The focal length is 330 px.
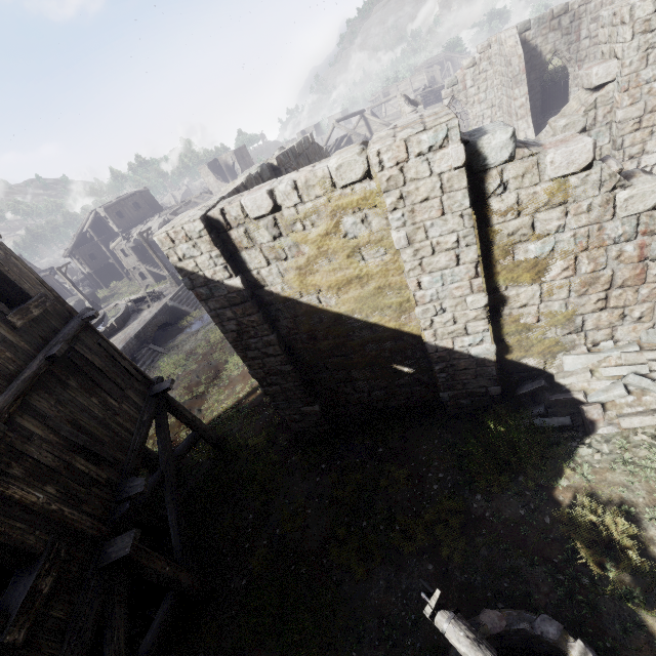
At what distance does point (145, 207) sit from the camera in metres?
42.2

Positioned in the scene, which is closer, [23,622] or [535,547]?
[23,622]

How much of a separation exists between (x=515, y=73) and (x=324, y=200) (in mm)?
18089

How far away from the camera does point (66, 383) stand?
7078mm

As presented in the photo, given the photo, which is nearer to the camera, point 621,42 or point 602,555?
point 602,555

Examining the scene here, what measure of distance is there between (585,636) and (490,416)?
13.1 ft

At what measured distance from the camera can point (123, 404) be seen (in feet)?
27.7

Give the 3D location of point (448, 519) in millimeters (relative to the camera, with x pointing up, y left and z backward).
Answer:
(-3779, -2381, -6484)

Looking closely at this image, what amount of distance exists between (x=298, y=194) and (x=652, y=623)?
26.0 feet

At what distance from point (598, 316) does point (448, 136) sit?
4.72 metres

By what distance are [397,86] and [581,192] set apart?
6184cm

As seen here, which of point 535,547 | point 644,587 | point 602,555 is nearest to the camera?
point 644,587

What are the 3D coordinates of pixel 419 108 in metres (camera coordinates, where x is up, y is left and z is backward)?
(13.63, -5.69, -20.33)

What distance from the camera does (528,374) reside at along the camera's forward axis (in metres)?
7.67

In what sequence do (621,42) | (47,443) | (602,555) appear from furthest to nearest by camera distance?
(621,42), (47,443), (602,555)

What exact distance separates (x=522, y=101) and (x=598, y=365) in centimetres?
1695

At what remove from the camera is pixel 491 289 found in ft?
21.1

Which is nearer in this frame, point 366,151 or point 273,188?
point 366,151

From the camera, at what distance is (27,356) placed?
6.57 meters

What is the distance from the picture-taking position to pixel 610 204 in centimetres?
524

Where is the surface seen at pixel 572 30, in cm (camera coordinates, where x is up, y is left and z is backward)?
(1579, -1296, -1739)

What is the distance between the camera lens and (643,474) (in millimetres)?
5438

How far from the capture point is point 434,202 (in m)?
5.33
